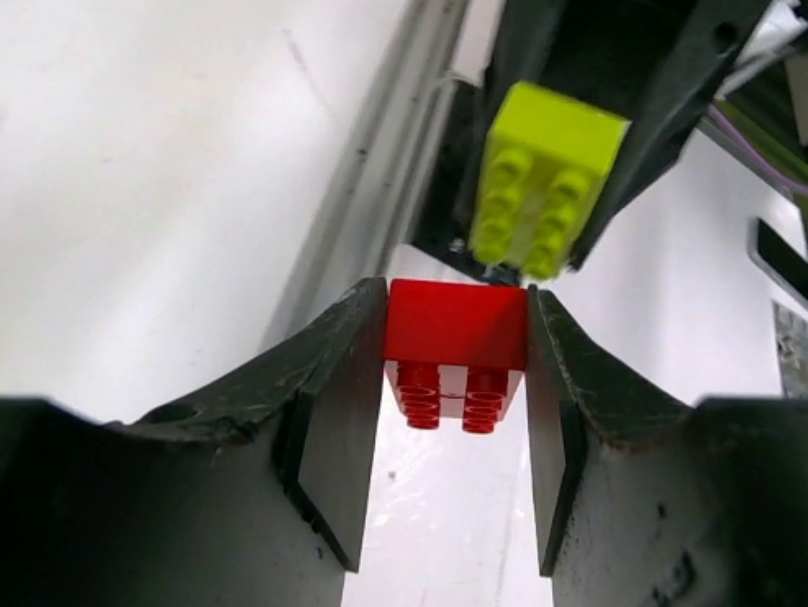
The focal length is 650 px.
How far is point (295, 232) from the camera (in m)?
0.465
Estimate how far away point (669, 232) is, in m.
0.748
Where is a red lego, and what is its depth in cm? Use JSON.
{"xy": [456, 337], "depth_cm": 13.9}
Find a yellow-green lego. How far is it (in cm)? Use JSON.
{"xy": [551, 148], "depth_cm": 16.4}
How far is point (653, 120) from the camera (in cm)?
19.0
